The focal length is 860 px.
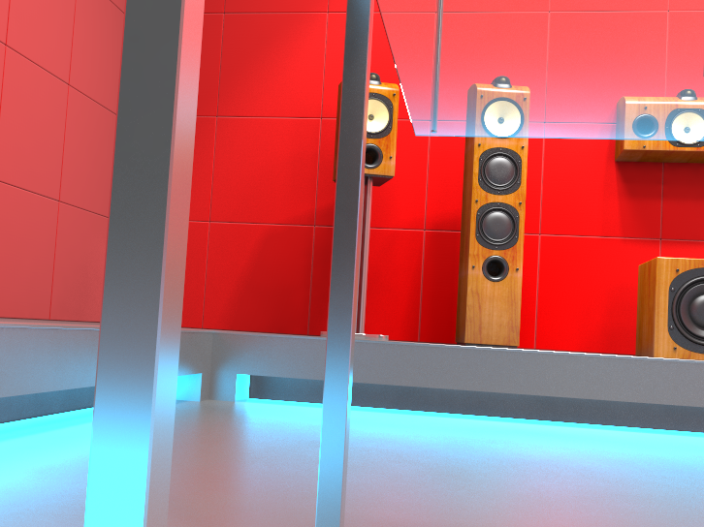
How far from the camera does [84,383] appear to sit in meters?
2.10

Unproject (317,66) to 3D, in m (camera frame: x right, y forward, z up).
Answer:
(-0.16, 3.98, 0.91)

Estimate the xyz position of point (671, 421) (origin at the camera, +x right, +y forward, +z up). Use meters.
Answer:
(1.13, 3.07, -0.56)

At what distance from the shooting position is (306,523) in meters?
1.22

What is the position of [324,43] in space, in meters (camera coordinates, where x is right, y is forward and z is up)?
(-0.13, 3.99, 1.02)

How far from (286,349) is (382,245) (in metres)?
0.95

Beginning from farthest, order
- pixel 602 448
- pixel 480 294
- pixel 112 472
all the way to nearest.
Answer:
1. pixel 480 294
2. pixel 602 448
3. pixel 112 472

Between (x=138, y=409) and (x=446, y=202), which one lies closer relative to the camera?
(x=138, y=409)

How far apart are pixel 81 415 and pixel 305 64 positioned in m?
2.18

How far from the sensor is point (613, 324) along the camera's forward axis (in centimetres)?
370

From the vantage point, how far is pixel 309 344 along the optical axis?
307cm

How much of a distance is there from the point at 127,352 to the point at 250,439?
1815 millimetres

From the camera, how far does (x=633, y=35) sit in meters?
0.56

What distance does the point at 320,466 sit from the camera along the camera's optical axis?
2.74ft

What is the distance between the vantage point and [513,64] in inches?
24.7

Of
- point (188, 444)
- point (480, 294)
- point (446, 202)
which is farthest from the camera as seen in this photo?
point (446, 202)

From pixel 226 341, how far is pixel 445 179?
132cm

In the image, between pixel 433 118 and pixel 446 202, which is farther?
pixel 446 202

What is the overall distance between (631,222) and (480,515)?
8.65 feet

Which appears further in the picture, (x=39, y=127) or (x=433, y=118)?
(x=39, y=127)

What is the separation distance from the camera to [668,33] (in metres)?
0.55

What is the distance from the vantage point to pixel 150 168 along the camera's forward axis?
0.33m

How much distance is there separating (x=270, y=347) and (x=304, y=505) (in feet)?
5.79
